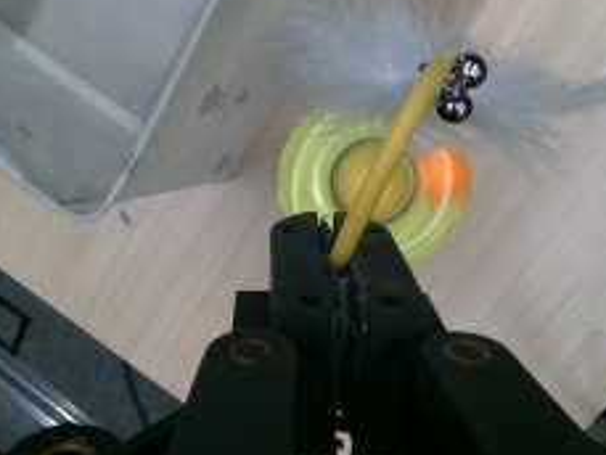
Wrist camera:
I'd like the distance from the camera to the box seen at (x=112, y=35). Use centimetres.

44.6

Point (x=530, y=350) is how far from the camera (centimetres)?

42.3

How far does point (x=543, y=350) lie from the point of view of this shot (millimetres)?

421

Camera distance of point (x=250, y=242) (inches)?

17.9

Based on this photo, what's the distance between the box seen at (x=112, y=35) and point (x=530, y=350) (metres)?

0.397

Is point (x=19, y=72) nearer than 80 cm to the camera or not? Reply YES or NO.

YES

